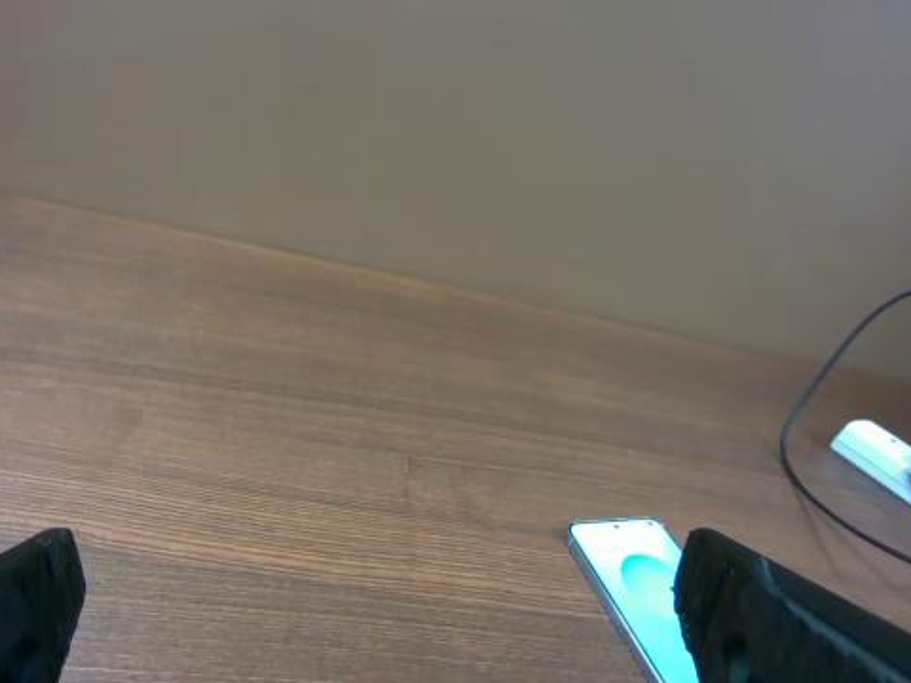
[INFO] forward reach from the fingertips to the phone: 193mm.
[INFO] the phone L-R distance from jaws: Right: 136mm.
